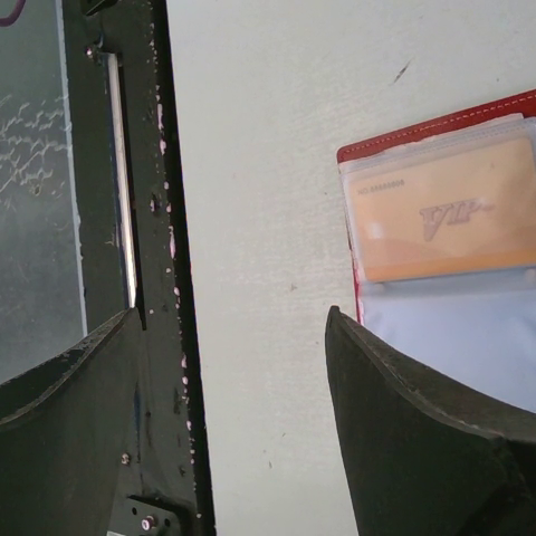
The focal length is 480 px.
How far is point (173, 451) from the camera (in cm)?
37.0
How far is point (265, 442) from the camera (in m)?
0.317
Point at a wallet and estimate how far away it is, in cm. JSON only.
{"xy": [467, 276], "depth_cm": 22.6}
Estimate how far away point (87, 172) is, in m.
0.427
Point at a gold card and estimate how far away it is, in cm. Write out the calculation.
Location: (447, 212)
Endpoints: (438, 158), (458, 273)
Size in the image = √((458 − 438)² + (273 − 158)²) = 117 px
True size ≈ 5.5 cm
Distance = focal length × true size ÷ size in the image = 480 × 5.5 ÷ 117 = 22.6 cm
